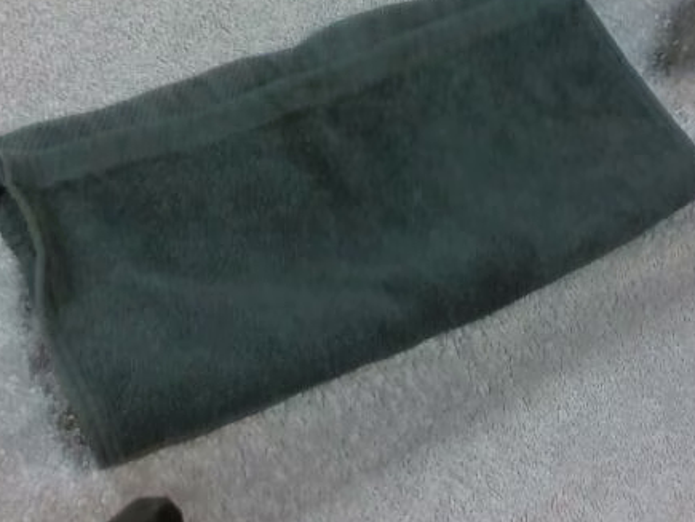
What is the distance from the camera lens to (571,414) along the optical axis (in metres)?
0.43

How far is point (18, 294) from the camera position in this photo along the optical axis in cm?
38.8

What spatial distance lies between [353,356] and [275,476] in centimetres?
5.8

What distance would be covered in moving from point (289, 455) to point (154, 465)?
0.172 feet

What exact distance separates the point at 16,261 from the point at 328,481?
149 mm

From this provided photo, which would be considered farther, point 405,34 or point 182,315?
point 405,34

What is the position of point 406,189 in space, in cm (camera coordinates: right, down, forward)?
(2.6, -3.2, 43.2)

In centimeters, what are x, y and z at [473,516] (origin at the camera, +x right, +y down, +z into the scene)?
(5.3, 10.8, 40.4)

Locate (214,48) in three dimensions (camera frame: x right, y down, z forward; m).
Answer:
(-0.057, -0.092, 0.437)

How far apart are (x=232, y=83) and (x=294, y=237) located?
0.07m

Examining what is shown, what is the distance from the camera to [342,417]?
0.40m

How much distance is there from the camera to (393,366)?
41.5 centimetres

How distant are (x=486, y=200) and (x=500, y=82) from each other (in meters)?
0.06

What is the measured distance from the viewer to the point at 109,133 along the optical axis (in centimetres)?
41.0

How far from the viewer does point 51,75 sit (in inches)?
16.36

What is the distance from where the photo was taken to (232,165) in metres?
0.42

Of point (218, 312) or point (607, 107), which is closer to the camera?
point (218, 312)

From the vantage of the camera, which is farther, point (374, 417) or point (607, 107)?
point (607, 107)

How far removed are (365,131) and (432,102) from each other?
0.04 meters

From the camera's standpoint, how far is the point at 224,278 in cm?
40.1

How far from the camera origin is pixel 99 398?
1.230 feet
